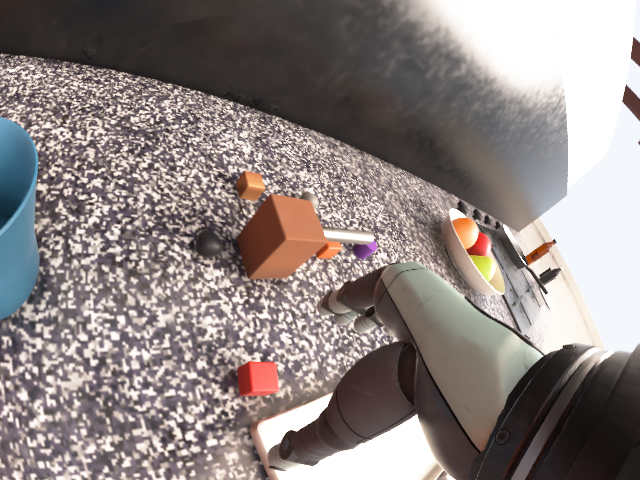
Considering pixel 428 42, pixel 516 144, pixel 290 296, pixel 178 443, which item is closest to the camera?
pixel 178 443

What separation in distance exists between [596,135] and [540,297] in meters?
1.706

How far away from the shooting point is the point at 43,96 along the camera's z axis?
0.705ft

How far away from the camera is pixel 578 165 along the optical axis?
7.057ft

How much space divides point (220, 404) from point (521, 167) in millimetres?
1480

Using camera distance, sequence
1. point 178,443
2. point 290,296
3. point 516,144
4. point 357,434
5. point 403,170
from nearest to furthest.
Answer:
point 357,434, point 178,443, point 290,296, point 403,170, point 516,144

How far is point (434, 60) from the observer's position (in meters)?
0.512

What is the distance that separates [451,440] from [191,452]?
0.621ft

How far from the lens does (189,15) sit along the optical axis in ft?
0.988

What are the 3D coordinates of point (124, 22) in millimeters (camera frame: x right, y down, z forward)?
(-267, -297, 264)

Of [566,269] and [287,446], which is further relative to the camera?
[566,269]

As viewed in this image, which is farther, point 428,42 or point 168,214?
point 428,42

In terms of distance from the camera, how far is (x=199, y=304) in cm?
23.7

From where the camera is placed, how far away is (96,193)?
22.1 cm

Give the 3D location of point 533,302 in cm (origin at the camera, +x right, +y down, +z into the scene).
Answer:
(102.7, 30.1, 114.7)

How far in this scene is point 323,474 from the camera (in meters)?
0.202

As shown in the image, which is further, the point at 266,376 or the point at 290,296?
the point at 290,296

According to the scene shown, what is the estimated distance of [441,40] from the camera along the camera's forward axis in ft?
1.536

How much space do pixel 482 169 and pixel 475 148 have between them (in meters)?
0.194

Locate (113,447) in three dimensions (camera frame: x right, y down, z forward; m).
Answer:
(-0.136, 0.137, 0.127)

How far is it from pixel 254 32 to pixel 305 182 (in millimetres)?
254

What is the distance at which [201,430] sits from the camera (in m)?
0.175

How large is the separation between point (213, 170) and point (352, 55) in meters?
0.331
